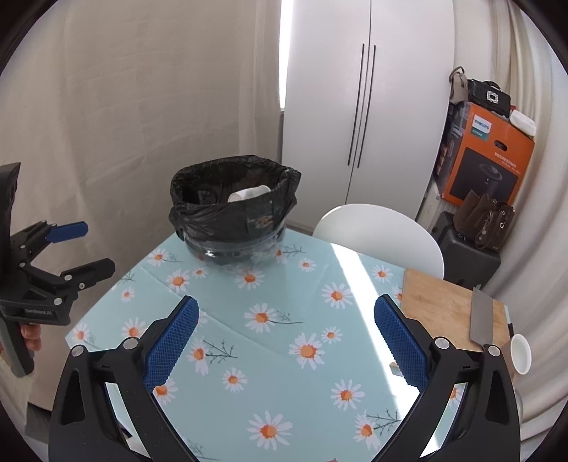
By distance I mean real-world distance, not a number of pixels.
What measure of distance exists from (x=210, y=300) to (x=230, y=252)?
0.11 meters

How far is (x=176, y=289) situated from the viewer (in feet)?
1.34

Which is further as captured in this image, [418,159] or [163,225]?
[418,159]

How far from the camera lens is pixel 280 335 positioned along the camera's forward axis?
0.35 m

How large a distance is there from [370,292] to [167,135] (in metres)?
0.77

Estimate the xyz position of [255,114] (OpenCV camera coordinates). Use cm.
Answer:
(-14.5, -63.7, 101.1)

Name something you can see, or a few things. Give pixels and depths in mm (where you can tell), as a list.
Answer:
- cleaver (480, 316)
- white chair (383, 234): 544 mm
- small white cup (520, 353)

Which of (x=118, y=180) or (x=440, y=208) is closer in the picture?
(x=118, y=180)

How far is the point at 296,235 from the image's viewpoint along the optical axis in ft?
1.85

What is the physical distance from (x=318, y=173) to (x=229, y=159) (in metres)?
1.01

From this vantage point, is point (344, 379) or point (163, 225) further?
point (163, 225)

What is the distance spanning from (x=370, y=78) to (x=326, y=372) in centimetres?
130.8

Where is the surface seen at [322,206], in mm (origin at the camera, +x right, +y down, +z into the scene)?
(284, -216, 1545)

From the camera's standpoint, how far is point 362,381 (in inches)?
11.03

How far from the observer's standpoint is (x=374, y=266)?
0.48m

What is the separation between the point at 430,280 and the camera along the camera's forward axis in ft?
1.39

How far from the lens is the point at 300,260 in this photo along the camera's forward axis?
19.39 inches

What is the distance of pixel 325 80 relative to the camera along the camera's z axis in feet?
3.33
